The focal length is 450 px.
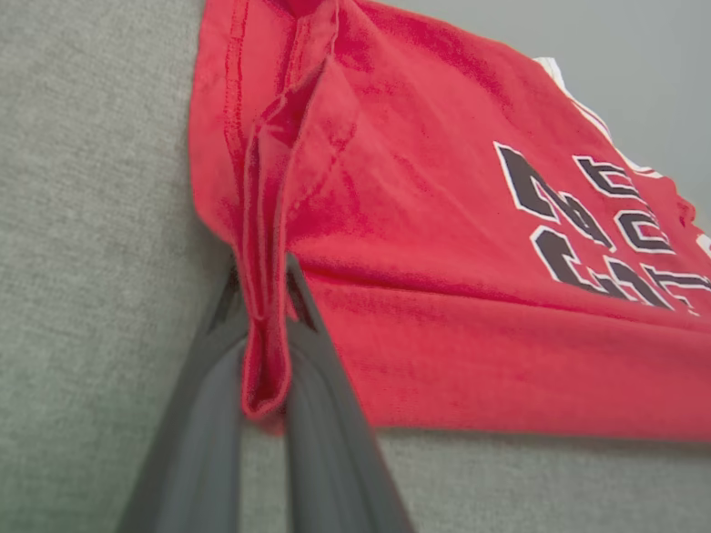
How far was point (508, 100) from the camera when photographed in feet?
0.883

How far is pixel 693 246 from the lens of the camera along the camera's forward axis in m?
0.314

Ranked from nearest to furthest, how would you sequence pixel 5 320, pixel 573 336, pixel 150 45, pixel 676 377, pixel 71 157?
pixel 5 320 → pixel 71 157 → pixel 150 45 → pixel 573 336 → pixel 676 377

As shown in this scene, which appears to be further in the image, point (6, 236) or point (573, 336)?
point (573, 336)

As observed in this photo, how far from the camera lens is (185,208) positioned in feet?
0.390

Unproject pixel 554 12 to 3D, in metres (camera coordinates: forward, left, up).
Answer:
(0.708, -0.304, 0.391)

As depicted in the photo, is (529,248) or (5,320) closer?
(5,320)

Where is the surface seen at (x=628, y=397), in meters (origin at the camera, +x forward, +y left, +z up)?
(0.186, -0.100, -0.048)

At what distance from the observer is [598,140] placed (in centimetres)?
30.2

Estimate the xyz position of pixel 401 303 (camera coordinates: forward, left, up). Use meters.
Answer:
(0.138, -0.013, -0.011)

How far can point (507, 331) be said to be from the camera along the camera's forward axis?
16.0cm

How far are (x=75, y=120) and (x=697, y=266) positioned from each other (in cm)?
33.7

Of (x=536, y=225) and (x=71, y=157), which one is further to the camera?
(x=536, y=225)

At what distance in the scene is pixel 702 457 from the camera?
22.3 centimetres

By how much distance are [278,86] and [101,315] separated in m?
0.108

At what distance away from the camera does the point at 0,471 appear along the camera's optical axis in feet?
0.247

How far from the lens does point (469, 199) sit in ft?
0.634

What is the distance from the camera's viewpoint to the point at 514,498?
5.97 inches

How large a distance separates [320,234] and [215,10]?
10.8cm

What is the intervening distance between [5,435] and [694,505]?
0.251 m

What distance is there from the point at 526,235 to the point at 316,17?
0.132m

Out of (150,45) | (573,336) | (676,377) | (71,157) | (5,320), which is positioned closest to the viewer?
(5,320)

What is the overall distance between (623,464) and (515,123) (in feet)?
0.570
